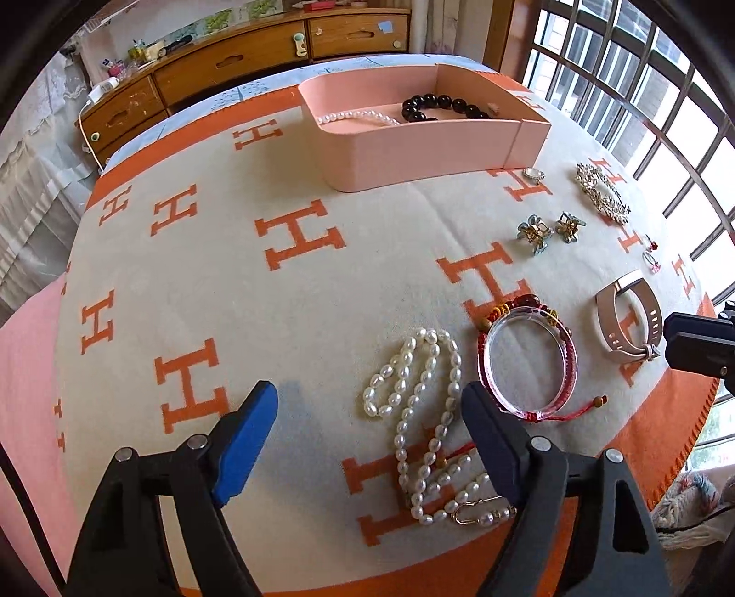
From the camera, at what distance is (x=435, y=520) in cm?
9.8

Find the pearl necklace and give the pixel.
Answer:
(423, 413)

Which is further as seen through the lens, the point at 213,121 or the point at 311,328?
the point at 213,121

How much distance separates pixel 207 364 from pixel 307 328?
2.29 inches

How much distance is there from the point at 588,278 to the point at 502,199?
83 millimetres

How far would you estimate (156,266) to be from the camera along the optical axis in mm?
158

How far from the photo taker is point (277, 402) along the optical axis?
0.11 meters

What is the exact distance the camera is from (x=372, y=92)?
21.4cm

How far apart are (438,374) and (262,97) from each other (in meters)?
0.36

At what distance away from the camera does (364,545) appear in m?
0.10

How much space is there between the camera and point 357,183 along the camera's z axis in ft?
0.55

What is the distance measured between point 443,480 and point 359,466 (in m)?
0.04

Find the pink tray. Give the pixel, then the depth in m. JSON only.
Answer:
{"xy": [427, 152], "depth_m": 0.160}

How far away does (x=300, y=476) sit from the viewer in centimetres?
10.9

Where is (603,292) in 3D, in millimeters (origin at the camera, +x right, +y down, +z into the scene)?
(150, -12, 131)

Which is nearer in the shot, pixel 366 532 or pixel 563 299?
pixel 366 532

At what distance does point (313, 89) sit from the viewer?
191mm

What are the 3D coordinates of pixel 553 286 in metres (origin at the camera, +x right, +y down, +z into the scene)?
(0.115, -0.015, 0.145)
